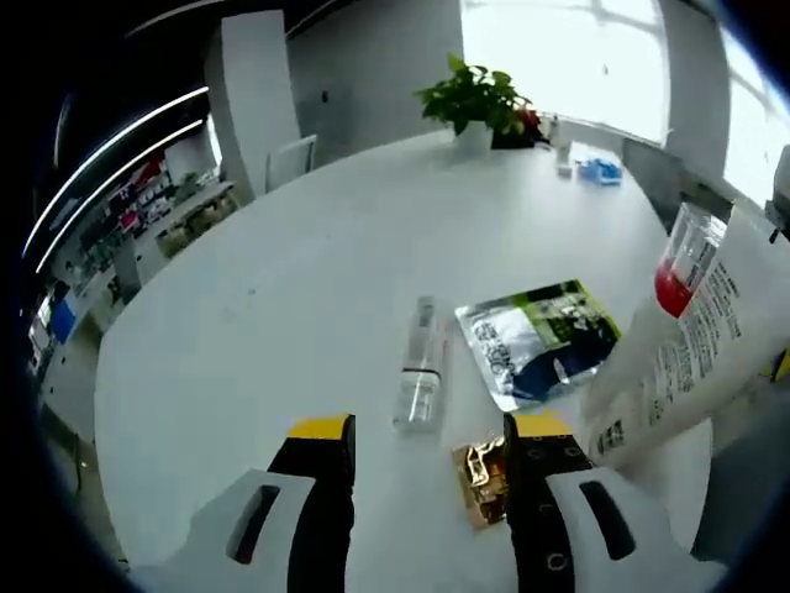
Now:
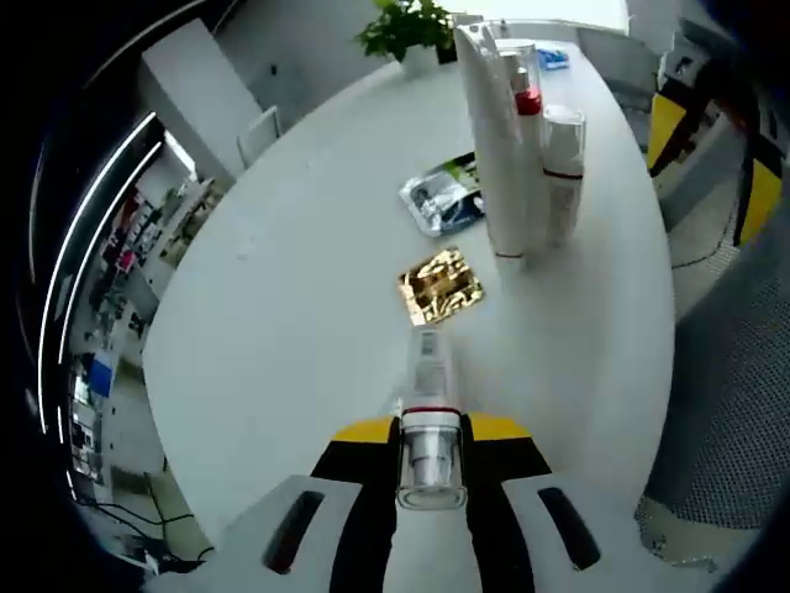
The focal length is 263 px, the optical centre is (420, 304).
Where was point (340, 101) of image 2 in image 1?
[381, 157]
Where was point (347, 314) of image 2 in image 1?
[373, 479]
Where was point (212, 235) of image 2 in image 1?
[208, 255]
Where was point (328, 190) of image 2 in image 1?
[358, 273]
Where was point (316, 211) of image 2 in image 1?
[338, 298]
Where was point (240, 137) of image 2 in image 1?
[271, 154]
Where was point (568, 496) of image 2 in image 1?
on the gripper
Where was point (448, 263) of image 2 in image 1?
hidden
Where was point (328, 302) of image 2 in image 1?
hidden
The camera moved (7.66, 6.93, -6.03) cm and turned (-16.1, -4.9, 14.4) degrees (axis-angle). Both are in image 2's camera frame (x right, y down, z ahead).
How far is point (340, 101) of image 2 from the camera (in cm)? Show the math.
Same point in image 1: (381, 157)
Lens distortion: too large to triangulate
Depth ≈ 79.0 cm
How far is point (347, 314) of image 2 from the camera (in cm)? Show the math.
Same point in image 1: (373, 479)
Lens distortion: too large to triangulate
Depth ≈ 24.2 cm
